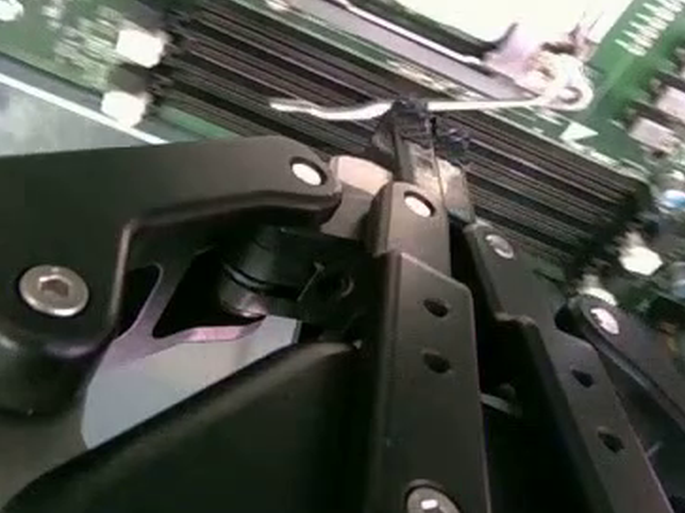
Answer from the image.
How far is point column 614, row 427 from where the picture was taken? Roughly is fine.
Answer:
The estimated depth of point column 614, row 427 from the camera is 86 mm.
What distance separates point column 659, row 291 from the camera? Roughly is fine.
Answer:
The depth of point column 659, row 291 is 242 mm.
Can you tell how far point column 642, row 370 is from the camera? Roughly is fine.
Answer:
The distance from the camera to point column 642, row 370 is 109 mm.
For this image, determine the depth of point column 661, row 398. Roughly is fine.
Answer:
The camera is separated from point column 661, row 398 by 105 mm.
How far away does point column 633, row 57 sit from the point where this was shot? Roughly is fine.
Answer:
Measured from the camera, point column 633, row 57 is 184 mm away.
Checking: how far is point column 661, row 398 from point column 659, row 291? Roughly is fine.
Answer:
In the real scene, point column 661, row 398 and point column 659, row 291 are separated by 149 mm, point to point.
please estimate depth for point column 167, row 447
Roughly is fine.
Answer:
The picture puts point column 167, row 447 at a depth of 68 mm.
